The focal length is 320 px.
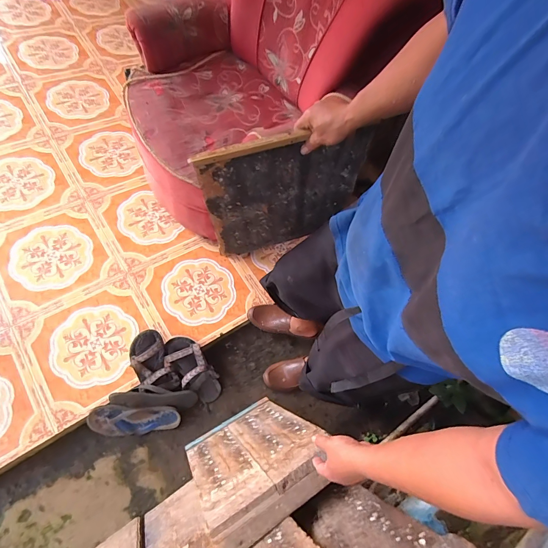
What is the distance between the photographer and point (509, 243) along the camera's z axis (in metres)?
0.192

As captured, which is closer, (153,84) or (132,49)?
(153,84)

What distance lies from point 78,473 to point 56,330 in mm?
463

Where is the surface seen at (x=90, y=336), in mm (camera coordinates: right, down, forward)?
(-643, 220, 1129)

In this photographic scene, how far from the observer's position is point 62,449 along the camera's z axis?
1011 millimetres

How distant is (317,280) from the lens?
74.5 centimetres

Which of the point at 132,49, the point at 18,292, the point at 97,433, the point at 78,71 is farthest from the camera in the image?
the point at 132,49

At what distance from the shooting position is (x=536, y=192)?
17.4 centimetres

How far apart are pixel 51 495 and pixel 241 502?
0.706 meters

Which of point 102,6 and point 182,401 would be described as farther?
point 102,6

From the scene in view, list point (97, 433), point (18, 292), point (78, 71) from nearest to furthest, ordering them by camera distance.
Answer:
point (97, 433) < point (18, 292) < point (78, 71)

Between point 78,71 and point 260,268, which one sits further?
point 78,71

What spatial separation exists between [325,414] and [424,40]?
115.1 centimetres

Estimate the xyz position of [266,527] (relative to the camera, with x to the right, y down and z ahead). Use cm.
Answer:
(-1.5, 50.2, 63.8)

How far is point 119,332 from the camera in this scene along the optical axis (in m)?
1.148

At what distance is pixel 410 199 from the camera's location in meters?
0.300

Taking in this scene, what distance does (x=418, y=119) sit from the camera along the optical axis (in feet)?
0.920

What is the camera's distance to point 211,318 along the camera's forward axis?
1.237 metres

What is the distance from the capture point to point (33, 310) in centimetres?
112.1

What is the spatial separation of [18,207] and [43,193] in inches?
4.22

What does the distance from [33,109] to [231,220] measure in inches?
54.08

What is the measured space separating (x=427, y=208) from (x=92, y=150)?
62.29 inches

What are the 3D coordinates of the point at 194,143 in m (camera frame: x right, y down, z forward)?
(-0.266, -0.437, 1.079)
